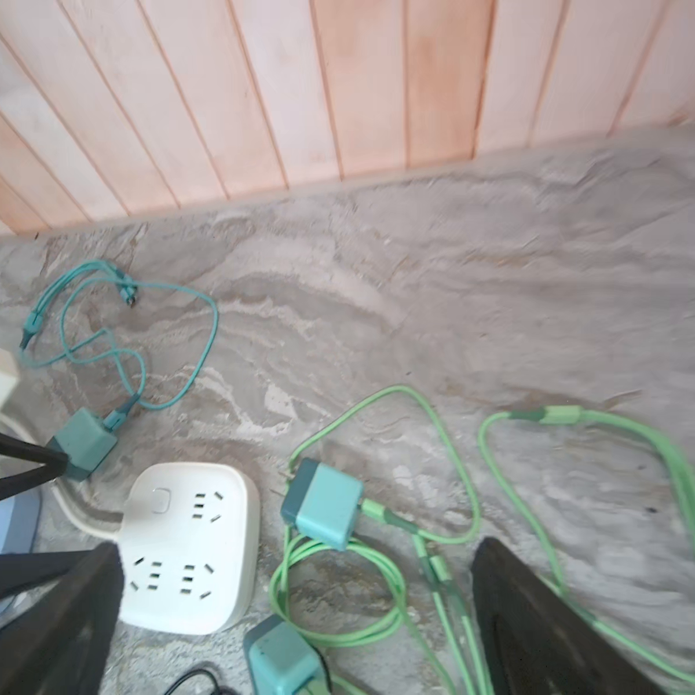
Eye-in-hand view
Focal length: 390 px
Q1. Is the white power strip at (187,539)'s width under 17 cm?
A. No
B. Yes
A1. B

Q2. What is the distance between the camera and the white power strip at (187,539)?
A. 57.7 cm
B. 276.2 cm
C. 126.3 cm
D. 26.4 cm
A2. D

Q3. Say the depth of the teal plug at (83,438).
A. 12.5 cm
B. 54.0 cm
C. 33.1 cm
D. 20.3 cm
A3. C

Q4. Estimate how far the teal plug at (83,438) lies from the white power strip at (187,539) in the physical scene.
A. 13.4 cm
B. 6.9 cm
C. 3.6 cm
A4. A

